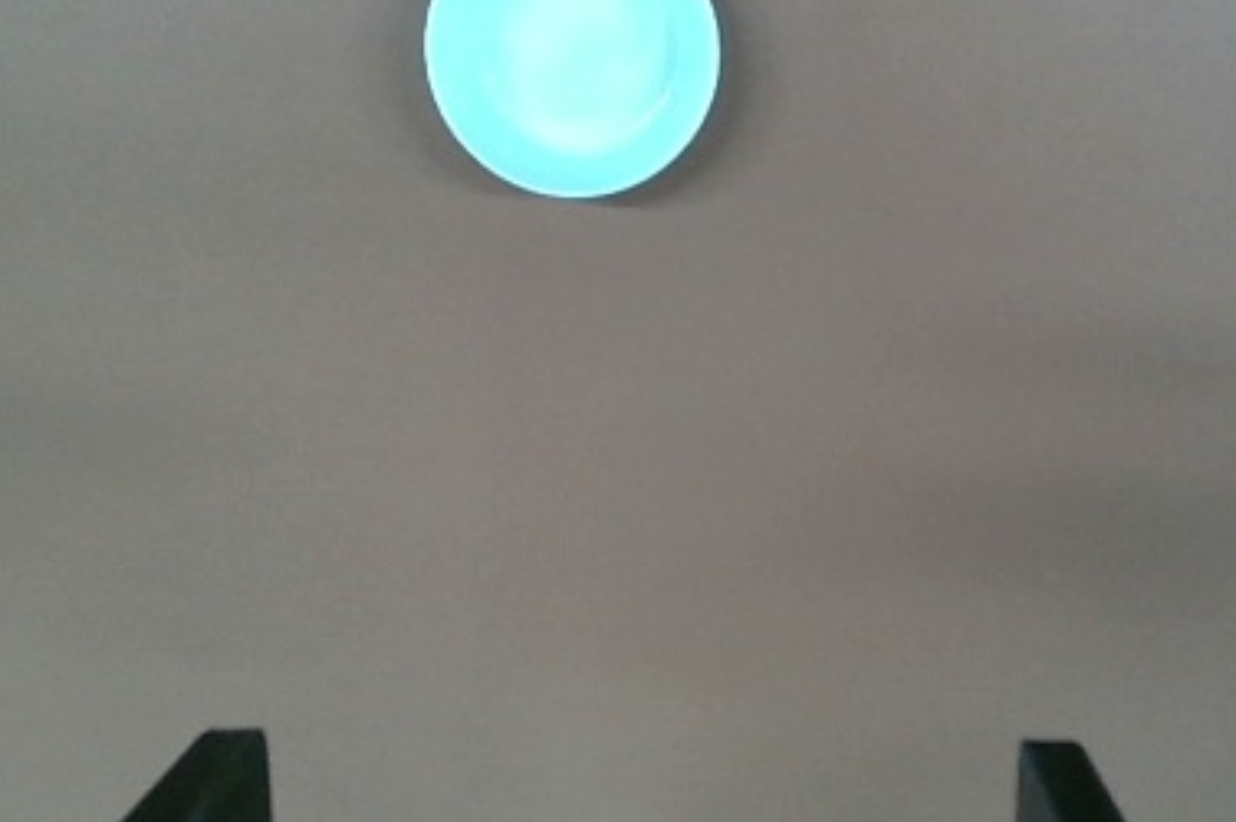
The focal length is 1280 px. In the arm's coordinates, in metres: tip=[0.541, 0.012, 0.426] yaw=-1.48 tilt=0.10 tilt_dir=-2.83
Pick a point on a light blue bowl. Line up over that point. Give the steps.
Light blue bowl: at (573, 44)
Spot straight below the gripper: (684, 236)
Offset right in the picture ≈ -0.047 m
Offset up in the picture ≈ 0.088 m
Picture right, in the arm's axes = (cos(yaw), sin(yaw)) = (cos(-1.48), sin(-1.48)) = (0.091, -0.996)
Picture up, in the arm's axes = (-sin(yaw), cos(yaw)) = (0.996, 0.091)
Move = offset right · picture right + offset up · picture up = -0.047 · (0.091, -0.996) + 0.088 · (0.996, 0.091) = (0.083, 0.055) m
Goal = tip + move = (0.541, 0.012) + (0.083, 0.055) = (0.624, 0.067) m
Distance to move = √(0.083² + 0.055²) = 0.100 m
Already lined up (within 0.02 m)? 0.100 ≥ 0.02, so no
